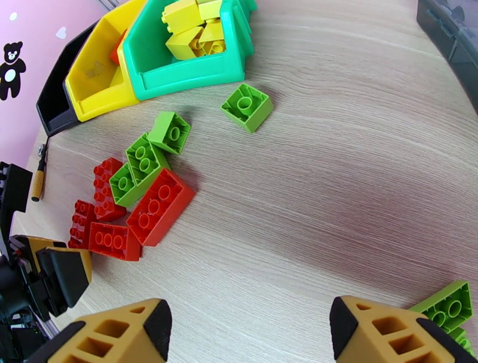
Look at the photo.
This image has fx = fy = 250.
A scan reads the image's pixels row by row starting from the top. Which does it reach first, the green brick near (250, 106) or the yellow lego near (181, 15)?
=> The yellow lego
Viewing this photo on a small screen that starts at the top and scrolls down, which of the yellow lego near (181, 15) or the green brick near (250, 106) comes into view first?
=> The yellow lego
